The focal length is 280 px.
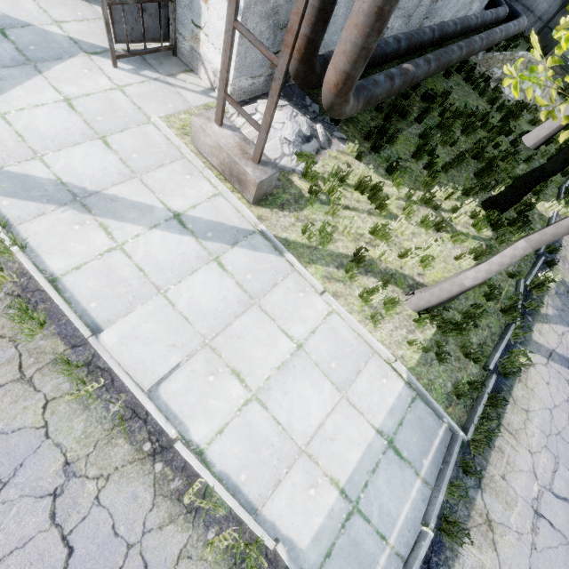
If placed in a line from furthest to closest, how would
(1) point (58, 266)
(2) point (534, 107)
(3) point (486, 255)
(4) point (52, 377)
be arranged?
1. (2) point (534, 107)
2. (3) point (486, 255)
3. (1) point (58, 266)
4. (4) point (52, 377)

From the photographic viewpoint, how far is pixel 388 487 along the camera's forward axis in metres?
4.08

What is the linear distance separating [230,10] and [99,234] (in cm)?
357

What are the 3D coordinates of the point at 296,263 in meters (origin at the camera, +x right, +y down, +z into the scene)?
(0.21, -0.37, 5.02)

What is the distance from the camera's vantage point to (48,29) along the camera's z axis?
223 inches

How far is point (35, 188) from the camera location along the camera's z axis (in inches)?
168

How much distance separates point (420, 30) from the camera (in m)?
8.49

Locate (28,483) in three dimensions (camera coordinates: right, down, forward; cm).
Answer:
(-268, 208, 298)

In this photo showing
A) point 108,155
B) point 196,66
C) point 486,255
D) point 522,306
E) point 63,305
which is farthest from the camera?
point 486,255

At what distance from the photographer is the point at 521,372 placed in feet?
17.4

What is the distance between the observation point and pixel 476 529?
13.9ft

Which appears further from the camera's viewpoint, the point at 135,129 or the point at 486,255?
the point at 486,255

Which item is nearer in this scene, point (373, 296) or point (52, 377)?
point (52, 377)

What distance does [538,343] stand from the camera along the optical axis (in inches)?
250

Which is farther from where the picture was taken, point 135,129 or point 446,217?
point 446,217

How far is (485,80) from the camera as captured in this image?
12.0 m

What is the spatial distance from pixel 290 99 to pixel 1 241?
6.45m

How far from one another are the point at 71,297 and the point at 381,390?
15.8 ft

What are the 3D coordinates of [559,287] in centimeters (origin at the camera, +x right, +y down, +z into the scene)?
(726, 8, 750)

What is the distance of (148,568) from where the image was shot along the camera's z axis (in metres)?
2.99

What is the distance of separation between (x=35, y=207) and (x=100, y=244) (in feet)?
3.45

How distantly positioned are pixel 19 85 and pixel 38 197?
2434 millimetres

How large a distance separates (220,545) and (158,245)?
394cm
